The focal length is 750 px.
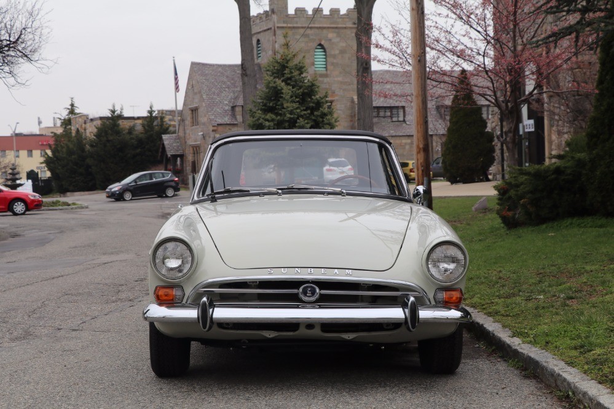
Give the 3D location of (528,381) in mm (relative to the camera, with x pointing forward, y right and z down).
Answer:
(4746, 1402, 1120)

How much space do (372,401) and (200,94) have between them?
53.8 m

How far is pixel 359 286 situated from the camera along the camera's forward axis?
4.33 metres

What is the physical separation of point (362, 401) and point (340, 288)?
0.66 metres

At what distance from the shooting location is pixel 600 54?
34.0ft

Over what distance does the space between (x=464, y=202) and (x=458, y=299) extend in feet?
50.5

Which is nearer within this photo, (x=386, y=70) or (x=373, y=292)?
(x=373, y=292)

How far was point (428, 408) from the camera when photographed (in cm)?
416

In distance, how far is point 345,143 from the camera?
6.05m

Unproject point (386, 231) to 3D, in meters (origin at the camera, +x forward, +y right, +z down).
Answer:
(4.68, 0.50, 0.17)

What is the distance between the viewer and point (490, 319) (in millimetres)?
6105

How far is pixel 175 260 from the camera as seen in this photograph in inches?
175

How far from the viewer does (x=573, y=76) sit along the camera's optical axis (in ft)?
68.6

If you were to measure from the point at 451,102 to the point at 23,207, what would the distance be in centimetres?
1675

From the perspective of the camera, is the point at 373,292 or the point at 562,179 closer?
the point at 373,292

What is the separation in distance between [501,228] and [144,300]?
6721mm

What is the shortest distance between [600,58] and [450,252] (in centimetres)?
707

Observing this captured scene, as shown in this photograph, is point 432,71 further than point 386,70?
No

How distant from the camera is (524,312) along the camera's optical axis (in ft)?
20.5

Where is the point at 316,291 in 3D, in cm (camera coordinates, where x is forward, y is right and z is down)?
(424, 6, 49)

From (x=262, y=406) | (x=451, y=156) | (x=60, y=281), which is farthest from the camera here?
(x=451, y=156)

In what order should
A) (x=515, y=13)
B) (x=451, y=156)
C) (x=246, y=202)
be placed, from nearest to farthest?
(x=246, y=202), (x=515, y=13), (x=451, y=156)

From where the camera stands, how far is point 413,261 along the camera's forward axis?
4418 mm
